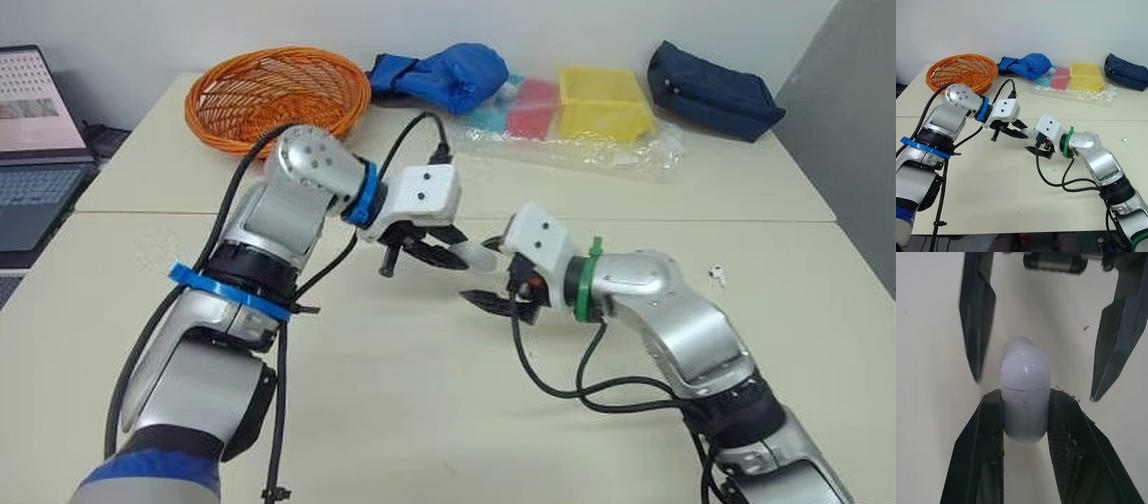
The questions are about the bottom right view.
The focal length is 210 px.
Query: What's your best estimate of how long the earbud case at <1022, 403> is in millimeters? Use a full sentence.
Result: Physically, the earbud case at <1022, 403> is about 42 millimeters in length.
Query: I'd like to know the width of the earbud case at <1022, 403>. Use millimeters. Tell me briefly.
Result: The earbud case at <1022, 403> is approximately 19 millimeters in width.
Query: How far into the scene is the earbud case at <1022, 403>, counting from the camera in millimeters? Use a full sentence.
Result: The camera's distance to the earbud case at <1022, 403> comes out to 76 millimeters.
